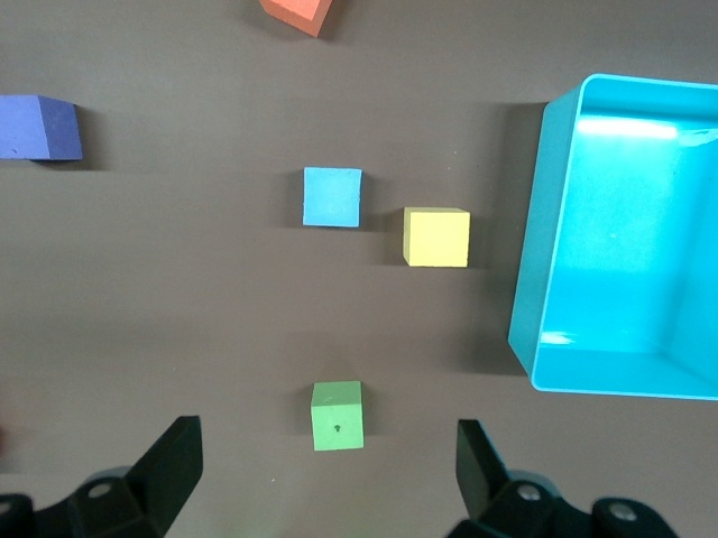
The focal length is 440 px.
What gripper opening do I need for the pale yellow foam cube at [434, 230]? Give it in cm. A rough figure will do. Looks like 7 cm.
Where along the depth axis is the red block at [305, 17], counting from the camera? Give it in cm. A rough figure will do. It's about 42 cm away.
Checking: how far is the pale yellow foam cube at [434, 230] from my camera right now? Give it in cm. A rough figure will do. That's 47 cm.
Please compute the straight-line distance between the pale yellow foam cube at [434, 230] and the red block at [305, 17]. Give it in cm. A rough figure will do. 25 cm or so.
